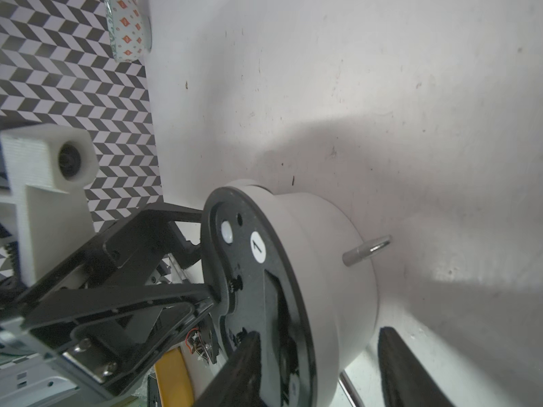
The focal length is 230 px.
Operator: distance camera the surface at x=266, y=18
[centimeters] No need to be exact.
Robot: ~16 centimeters
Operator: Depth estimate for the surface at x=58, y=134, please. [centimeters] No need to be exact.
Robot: ~16 centimeters
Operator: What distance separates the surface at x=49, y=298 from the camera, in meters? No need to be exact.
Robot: ~0.14 meters
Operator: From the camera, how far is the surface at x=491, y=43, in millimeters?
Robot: ~64 millimeters
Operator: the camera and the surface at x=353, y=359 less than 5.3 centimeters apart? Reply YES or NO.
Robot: NO
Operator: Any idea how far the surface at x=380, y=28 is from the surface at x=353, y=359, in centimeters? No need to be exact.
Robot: ~14 centimeters
